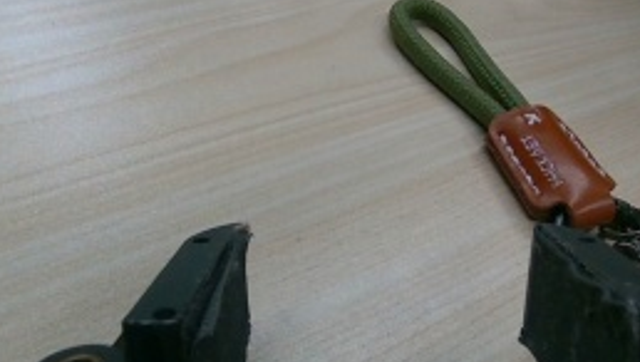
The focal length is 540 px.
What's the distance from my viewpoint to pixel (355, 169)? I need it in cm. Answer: Looks like 15.0 centimeters.
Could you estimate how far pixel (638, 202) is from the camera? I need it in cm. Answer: It's roughly 15.5 centimeters from the lens.
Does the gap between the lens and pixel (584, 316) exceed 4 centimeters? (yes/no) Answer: yes
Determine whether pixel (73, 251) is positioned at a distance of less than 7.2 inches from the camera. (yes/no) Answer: yes
